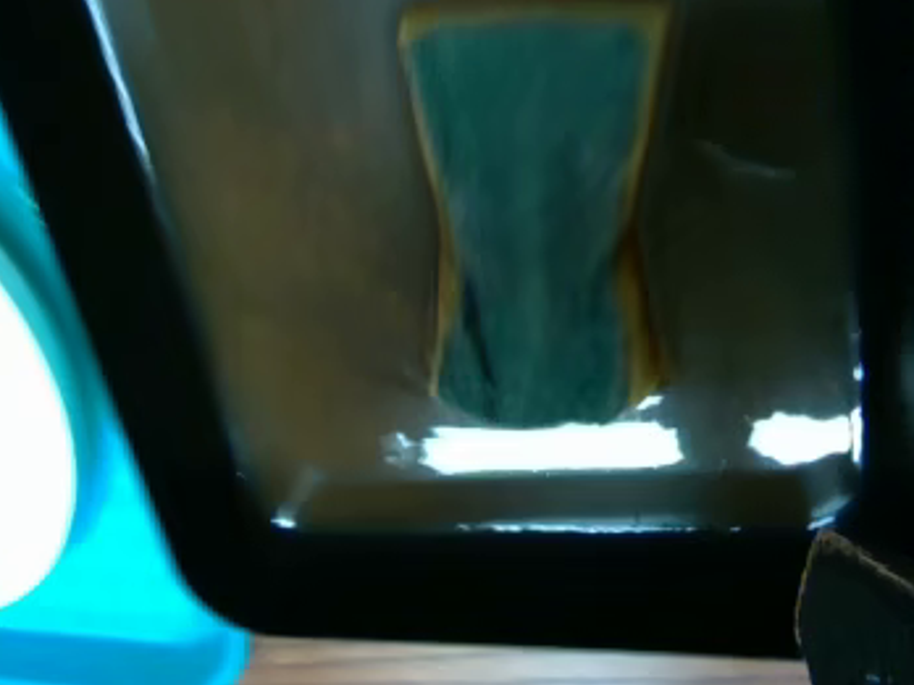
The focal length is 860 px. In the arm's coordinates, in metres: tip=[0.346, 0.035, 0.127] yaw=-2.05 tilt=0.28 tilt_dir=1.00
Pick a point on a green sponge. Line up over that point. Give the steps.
Green sponge: at (534, 61)
Spot straight below the gripper: (525, 235)
Error right in the image ≈ 0.000 m
Error up in the image ≈ 0.038 m
Image right, in the arm's axes = (cos(yaw), sin(yaw)) = (cos(-2.05), sin(-2.05)) = (-0.461, -0.887)
Image up, in the arm's axes = (-sin(yaw), cos(yaw)) = (0.887, -0.461)
Move = error right * image right + error up * image up = 0.000 * (-0.461, -0.887) + 0.038 * (0.887, -0.461) = (0.034, -0.018) m
Target = tip + move = (0.346, 0.035) + (0.034, -0.018) = (0.380, 0.017) m
Length of the move = sqrt(0.034^2 + (-0.018)^2) = 0.038 m
Already lined up (within 0.02 m)? 0.038 >= 0.02, so no
